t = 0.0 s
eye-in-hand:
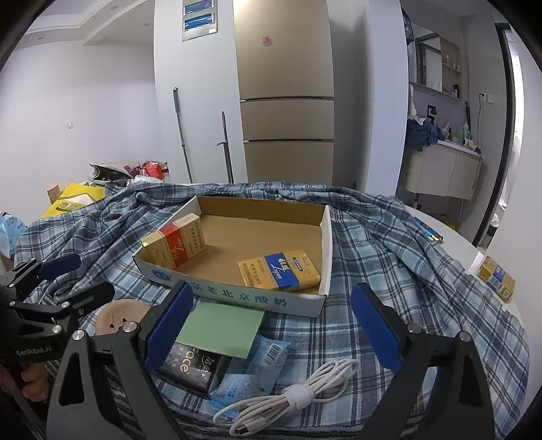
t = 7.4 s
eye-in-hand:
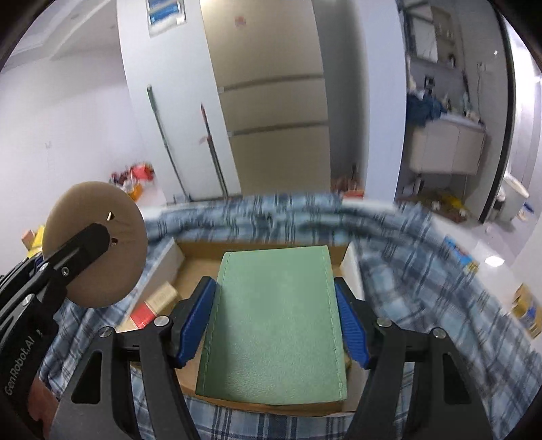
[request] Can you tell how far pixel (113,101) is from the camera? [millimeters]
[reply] Its depth is about 1941 mm.
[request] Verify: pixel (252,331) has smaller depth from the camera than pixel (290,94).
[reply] Yep.
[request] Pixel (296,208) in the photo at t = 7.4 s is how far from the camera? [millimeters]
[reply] It's about 351 mm away.
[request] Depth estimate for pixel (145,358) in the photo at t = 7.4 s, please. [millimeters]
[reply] The camera is 53 mm from pixel (145,358) in the photo at t = 7.4 s.
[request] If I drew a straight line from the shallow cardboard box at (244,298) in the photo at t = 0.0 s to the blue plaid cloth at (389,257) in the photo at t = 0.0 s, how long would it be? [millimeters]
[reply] approx 206 mm
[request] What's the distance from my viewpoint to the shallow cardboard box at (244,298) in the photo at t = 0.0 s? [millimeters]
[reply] The depth is 204 mm.
